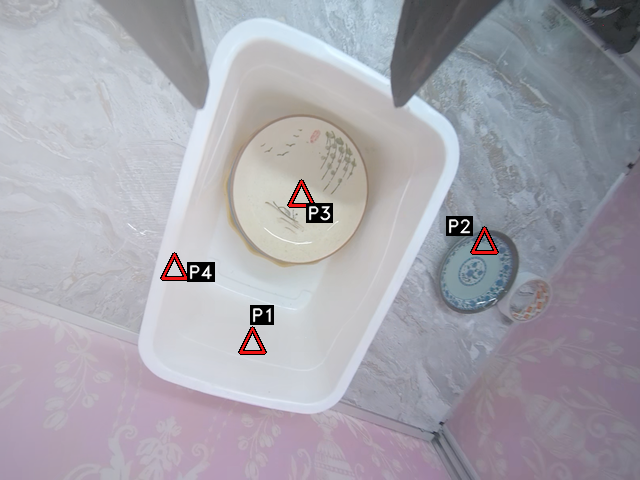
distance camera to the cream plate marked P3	15 inches.
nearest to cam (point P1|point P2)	Point P1.
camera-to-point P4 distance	10 inches.
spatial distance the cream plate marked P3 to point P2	14 inches.
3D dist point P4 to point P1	6 inches.
